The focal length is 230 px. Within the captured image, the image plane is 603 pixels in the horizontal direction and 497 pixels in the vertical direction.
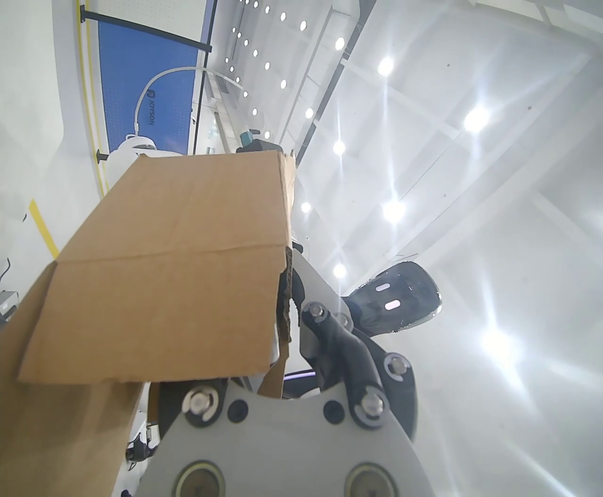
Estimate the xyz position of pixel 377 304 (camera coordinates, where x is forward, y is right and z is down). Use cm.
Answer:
(57.9, 23.2, 13.5)

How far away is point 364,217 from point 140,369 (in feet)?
17.862

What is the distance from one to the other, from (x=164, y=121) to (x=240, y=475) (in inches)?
136.32

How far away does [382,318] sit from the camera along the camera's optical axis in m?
0.568

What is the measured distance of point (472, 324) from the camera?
3.725m

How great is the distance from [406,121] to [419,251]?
2638mm

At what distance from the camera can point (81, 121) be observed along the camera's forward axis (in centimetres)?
212.3

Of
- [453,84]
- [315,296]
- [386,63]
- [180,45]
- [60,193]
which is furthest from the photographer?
[386,63]

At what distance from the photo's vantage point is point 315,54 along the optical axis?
5.309 m

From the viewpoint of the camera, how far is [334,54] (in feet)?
16.395

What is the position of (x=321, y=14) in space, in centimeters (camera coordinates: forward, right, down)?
(481.0, 77.9, -547.2)

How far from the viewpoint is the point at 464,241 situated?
392.4 centimetres

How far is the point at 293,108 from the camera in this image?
6156 millimetres

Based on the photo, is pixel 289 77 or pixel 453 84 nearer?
pixel 453 84

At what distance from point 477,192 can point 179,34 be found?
4850mm

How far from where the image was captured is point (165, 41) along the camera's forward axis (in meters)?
2.104

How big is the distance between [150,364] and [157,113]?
11.165ft

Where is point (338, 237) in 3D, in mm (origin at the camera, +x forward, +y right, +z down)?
(5565, 1253, -367)

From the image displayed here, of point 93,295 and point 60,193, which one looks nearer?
point 93,295

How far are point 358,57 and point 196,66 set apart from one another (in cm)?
426.9

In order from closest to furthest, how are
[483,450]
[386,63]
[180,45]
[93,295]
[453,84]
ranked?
[93,295] → [180,45] → [483,450] → [453,84] → [386,63]

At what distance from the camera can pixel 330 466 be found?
0.047 meters

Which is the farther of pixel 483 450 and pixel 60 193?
pixel 483 450
